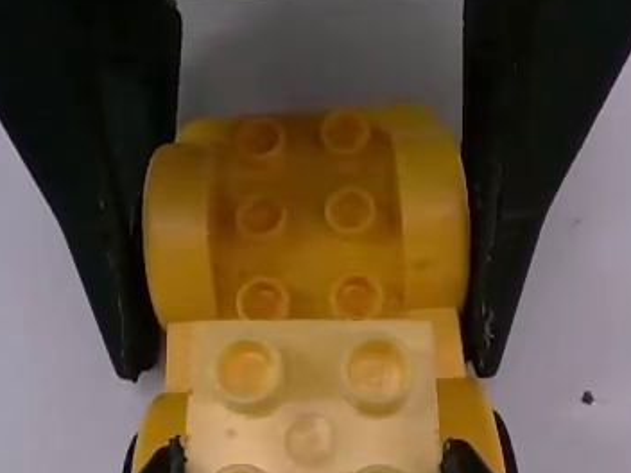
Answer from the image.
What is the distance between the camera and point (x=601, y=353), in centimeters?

13.7 cm from the camera.

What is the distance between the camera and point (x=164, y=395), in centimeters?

11.2 cm from the camera.

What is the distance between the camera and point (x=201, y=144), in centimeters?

12.6 cm from the camera.

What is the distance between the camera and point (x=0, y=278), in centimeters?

14.9 cm from the camera.

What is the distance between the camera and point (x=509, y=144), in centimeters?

10.2 cm from the camera.

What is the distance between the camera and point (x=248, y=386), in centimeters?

9.3 cm from the camera.

